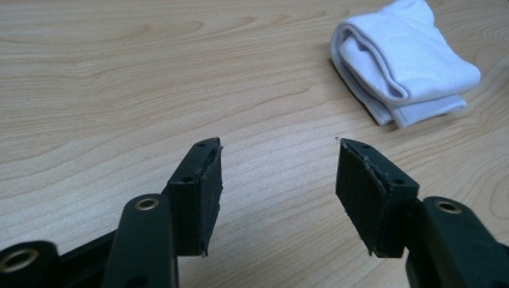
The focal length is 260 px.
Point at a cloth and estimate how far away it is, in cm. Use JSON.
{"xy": [405, 75], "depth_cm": 16.9}
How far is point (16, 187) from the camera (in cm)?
11.6
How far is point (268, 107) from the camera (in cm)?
17.5
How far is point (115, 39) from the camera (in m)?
0.185
